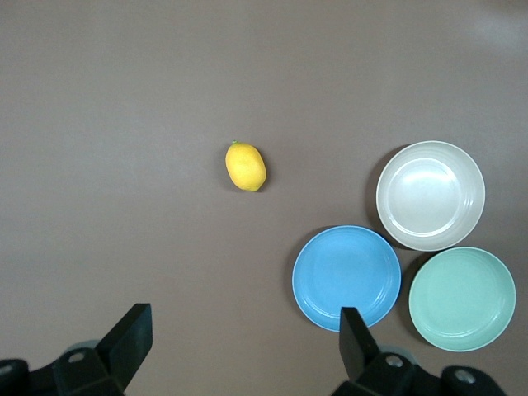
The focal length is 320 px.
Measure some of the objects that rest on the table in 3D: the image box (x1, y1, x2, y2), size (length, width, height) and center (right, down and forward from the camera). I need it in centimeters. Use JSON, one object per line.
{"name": "white plate", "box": [376, 141, 485, 251], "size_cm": [19.3, 19.3, 2.1], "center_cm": [30.2, -0.4, 58.1]}

